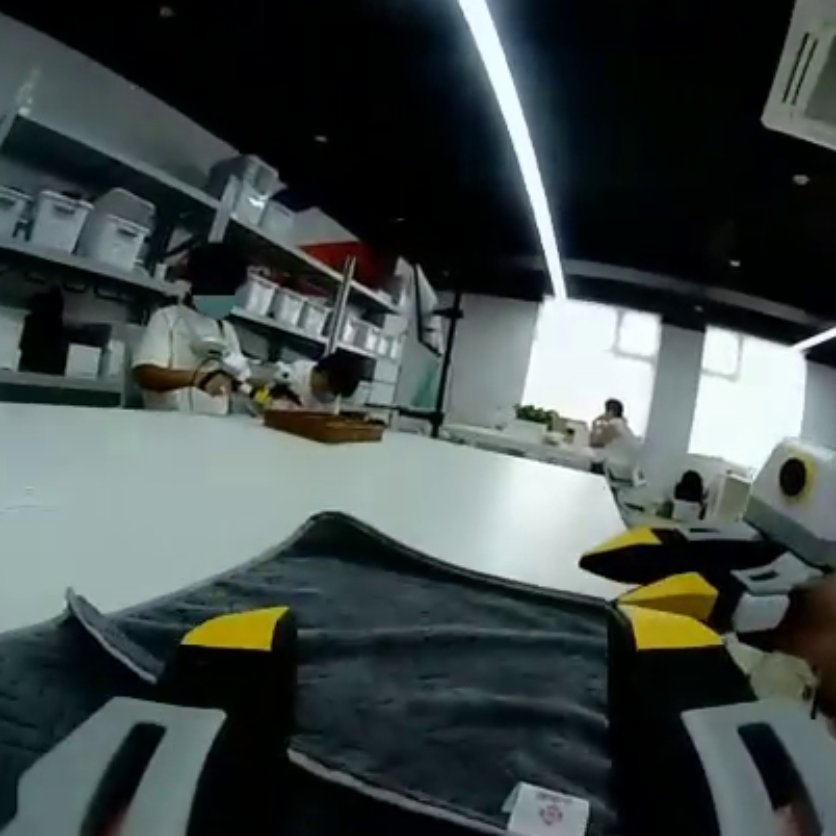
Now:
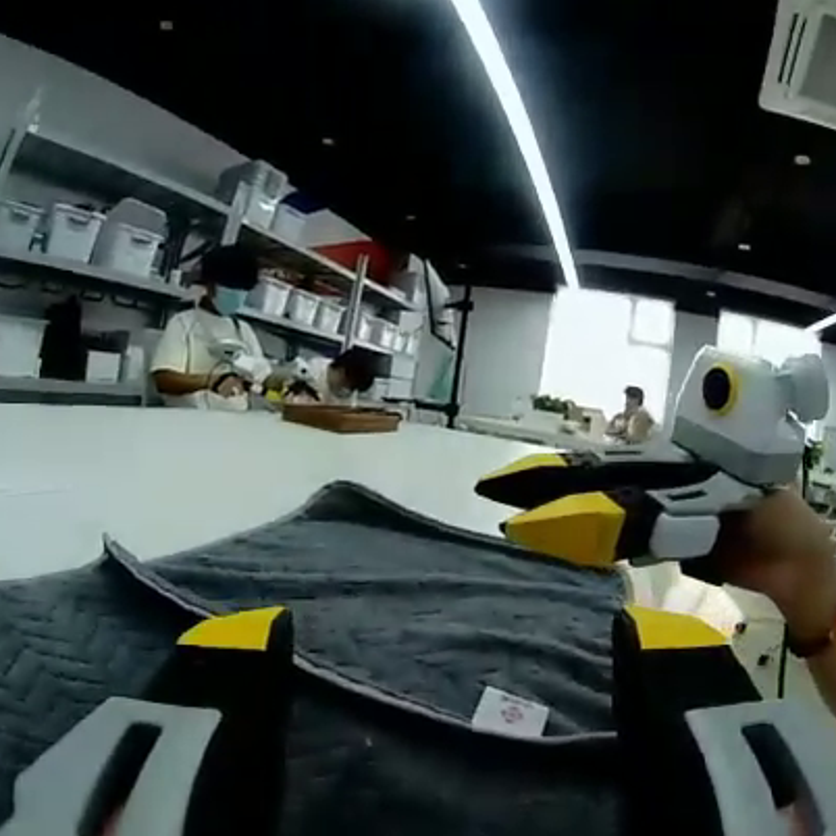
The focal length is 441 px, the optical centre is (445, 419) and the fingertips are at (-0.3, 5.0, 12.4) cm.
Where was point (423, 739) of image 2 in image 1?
out of view
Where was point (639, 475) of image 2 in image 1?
[721, 554]
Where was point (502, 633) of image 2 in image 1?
[517, 699]
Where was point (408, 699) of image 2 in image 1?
[428, 801]
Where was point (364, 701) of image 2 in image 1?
[384, 808]
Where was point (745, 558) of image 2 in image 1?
[801, 630]
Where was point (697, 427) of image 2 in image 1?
[773, 511]
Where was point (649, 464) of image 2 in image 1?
[727, 542]
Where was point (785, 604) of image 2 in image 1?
[822, 668]
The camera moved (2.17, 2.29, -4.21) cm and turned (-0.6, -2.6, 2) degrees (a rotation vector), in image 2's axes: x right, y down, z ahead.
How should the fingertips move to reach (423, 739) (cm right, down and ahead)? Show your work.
Match in image 1: out of view, so can't triangulate
Depth by eye ≈ 14.7 cm
Right of the camera ≈ -0.9 cm
Down from the camera ≈ 13.2 cm
Offset = (right, down, depth) - fingertips = (-0.9, 13.2, 14.7) - (-0.3, 5.0, 12.4) = (-0.6, 8.2, 2.3) cm
Would the fingertips close on that exact spot? no
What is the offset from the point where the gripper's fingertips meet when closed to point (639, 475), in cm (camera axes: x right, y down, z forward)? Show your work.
Match in image 1: (721, 554)
Lens distortion: too large to triangulate
Depth by eye ≈ 21.5 cm
Right of the camera ≈ 10.2 cm
Down from the camera ≈ 2.9 cm
Offset = (right, down, depth) - fingertips = (10.2, 2.9, 21.5) - (-0.3, 5.0, 12.4) = (10.5, -2.1, 9.1) cm
Would the fingertips close on that exact spot? no
